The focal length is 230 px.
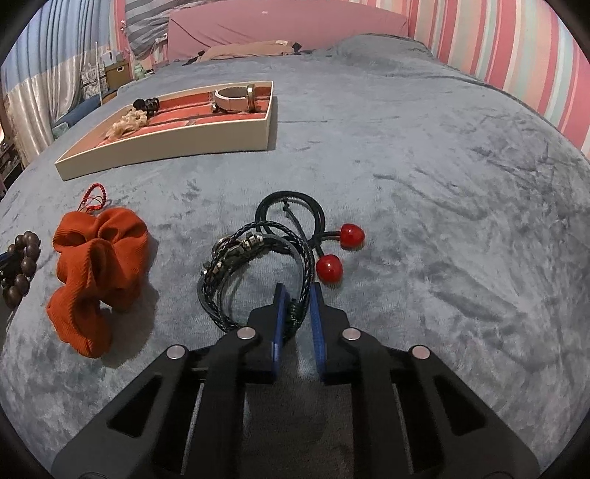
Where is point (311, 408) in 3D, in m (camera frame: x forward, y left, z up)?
(0.085, -0.008, -0.082)

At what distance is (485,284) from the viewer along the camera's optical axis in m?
0.13

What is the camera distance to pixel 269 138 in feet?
0.80

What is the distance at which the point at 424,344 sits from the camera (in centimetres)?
10.4

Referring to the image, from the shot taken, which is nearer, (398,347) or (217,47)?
(398,347)

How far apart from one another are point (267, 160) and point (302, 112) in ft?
0.54

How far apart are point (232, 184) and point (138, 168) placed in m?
0.13

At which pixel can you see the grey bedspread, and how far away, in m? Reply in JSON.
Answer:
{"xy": [442, 221], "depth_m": 0.165}

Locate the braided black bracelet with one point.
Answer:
[254, 265]

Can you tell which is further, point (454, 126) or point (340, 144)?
point (454, 126)

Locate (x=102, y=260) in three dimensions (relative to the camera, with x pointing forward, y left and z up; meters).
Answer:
(0.078, 0.090, -0.012)

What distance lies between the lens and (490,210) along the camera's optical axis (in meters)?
0.18

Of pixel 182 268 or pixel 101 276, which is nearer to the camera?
pixel 101 276

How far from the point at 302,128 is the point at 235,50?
1.50 m

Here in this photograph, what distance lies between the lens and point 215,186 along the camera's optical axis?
0.589 feet

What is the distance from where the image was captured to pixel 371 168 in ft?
0.67

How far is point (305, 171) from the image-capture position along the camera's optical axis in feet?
0.65

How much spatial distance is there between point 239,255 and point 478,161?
31.4 cm

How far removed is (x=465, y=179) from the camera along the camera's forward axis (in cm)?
20.3
